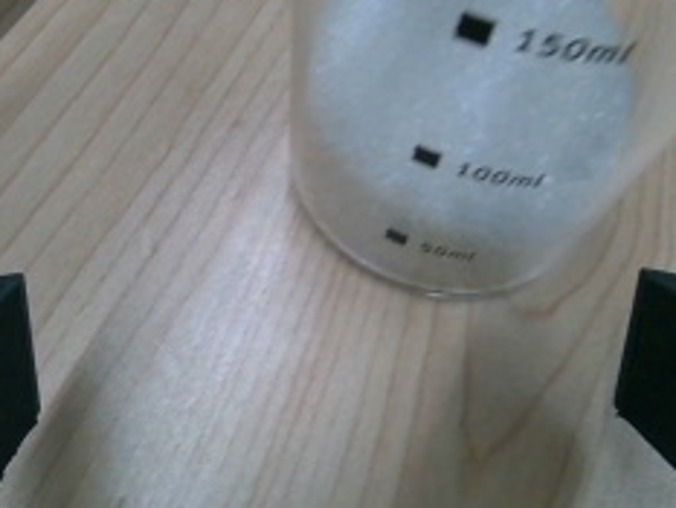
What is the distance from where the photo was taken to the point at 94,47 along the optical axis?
0.381ft

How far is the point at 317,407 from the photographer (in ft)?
0.292

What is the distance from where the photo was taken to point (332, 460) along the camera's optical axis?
0.086 metres

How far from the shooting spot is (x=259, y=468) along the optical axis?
84mm

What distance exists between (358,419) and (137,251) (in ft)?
0.140

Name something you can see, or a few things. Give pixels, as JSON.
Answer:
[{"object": "clear jar", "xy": [462, 114]}]

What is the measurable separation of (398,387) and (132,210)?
0.166ft

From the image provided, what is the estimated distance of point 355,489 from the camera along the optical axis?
3.33 inches

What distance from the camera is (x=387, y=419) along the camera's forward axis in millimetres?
89

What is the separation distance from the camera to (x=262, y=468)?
8.4cm

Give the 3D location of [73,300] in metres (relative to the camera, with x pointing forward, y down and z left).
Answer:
(0.092, 0.007, 0.040)

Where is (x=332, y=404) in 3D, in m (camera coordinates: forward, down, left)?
(0.089, 0.021, 0.001)

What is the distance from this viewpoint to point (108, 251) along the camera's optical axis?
96 millimetres

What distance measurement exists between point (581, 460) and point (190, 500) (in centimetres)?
5.3
